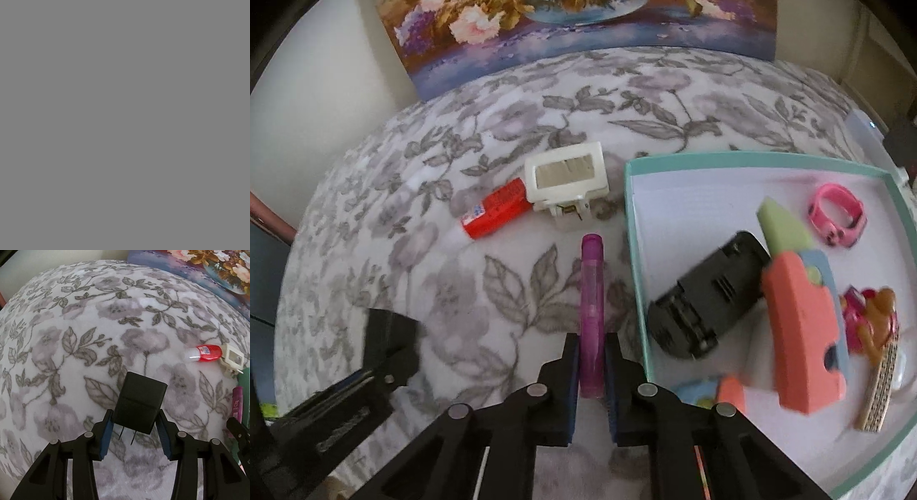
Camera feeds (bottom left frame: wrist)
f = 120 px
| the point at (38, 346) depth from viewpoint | 154 millimeters |
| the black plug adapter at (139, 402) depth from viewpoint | 102 millimeters |
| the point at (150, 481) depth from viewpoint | 101 millimeters |
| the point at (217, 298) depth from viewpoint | 219 millimeters |
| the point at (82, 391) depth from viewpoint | 136 millimeters |
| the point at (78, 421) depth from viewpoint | 125 millimeters |
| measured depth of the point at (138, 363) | 147 millimeters |
